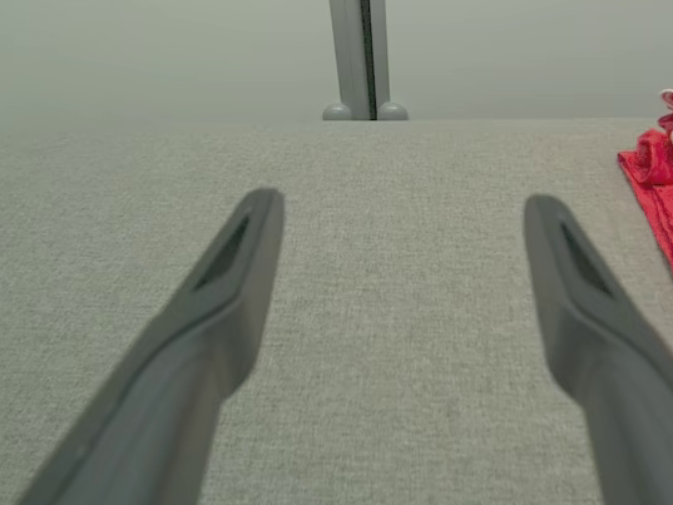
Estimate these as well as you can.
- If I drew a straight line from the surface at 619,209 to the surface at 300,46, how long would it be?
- About 18.9 inches
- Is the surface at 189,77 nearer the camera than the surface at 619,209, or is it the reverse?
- The surface at 619,209
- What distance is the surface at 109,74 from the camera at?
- About 30.9 inches
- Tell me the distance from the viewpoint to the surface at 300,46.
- About 28.0 inches
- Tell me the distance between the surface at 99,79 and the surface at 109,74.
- About 0.7 inches
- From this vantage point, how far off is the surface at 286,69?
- About 28.9 inches
